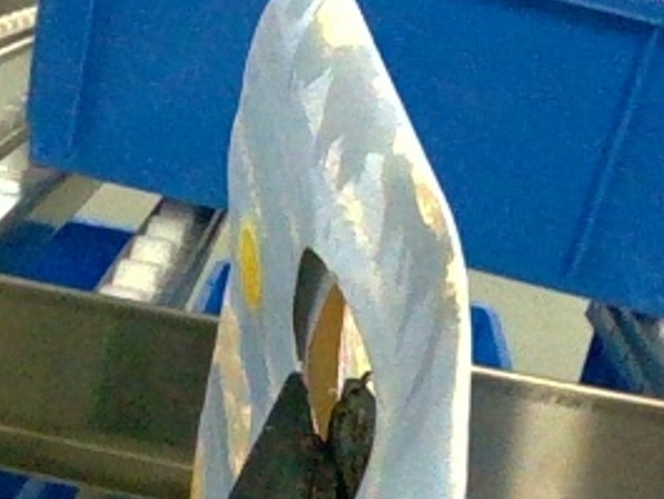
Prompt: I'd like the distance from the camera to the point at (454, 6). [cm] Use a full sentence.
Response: The point at (454, 6) has a depth from the camera of 53.2cm.

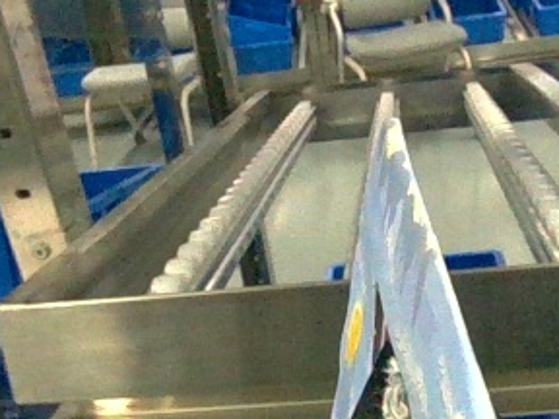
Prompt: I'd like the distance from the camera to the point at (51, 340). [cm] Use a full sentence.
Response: The point at (51, 340) has a depth from the camera of 52.4cm.

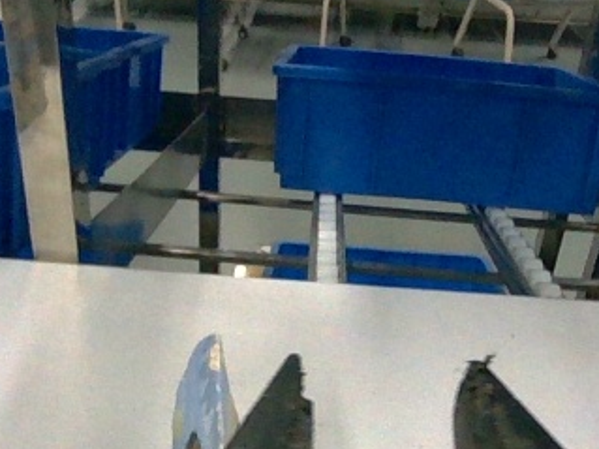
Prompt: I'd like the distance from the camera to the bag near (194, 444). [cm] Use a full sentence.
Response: The bag near (194, 444) has a depth from the camera of 29.1cm.

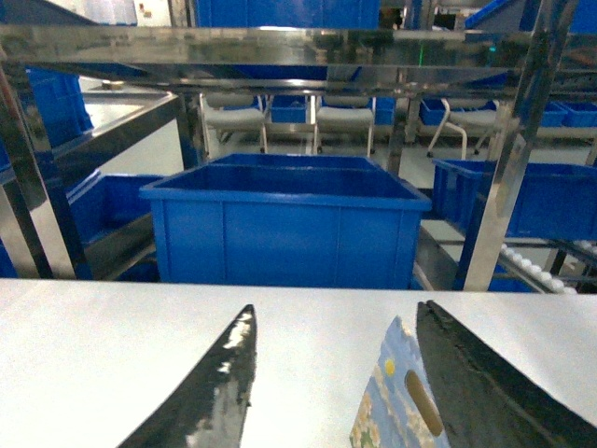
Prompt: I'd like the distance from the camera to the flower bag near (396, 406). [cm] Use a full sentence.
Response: The flower bag near (396, 406) has a depth from the camera of 27.8cm.

